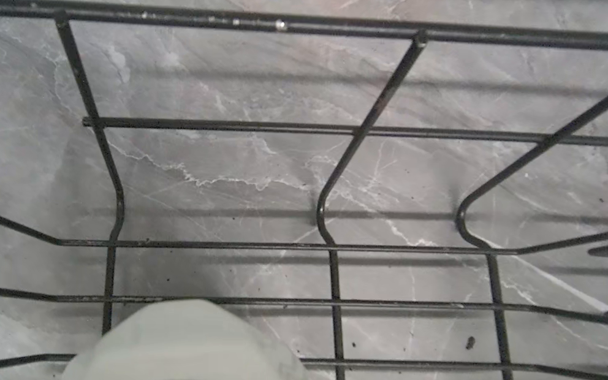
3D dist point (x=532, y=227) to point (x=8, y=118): 30.5 cm.
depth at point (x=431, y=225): 25.5 cm.
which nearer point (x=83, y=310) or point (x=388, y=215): Point (x=83, y=310).
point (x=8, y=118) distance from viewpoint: 20.3 cm.
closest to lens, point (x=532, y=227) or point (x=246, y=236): Point (x=246, y=236).
